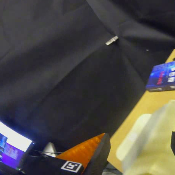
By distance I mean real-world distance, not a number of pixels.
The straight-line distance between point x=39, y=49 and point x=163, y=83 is 29.3 inches.
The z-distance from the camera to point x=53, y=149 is 31.5 inches.
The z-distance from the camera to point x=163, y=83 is 18.1 inches.
